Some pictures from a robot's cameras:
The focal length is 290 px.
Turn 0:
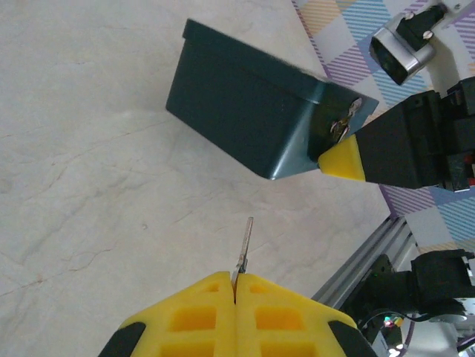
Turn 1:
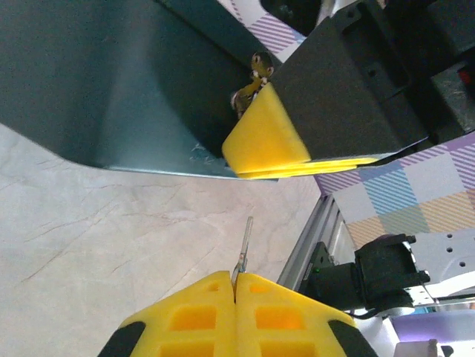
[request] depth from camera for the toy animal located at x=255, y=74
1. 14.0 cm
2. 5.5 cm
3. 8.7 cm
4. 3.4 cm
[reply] 1
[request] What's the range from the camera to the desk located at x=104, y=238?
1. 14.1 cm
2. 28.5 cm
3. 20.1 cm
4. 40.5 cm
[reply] 3
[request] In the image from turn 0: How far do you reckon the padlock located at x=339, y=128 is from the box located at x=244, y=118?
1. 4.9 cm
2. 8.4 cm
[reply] 2
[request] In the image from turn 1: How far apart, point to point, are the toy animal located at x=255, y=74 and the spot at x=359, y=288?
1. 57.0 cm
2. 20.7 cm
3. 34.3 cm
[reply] 3
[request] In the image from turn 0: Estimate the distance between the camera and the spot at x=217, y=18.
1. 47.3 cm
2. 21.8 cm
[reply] 1
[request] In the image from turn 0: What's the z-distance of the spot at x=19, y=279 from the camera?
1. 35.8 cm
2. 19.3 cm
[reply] 2
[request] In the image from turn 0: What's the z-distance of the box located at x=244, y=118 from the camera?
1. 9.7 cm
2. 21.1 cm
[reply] 2
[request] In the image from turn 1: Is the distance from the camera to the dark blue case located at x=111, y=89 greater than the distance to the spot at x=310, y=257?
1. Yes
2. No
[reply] 2
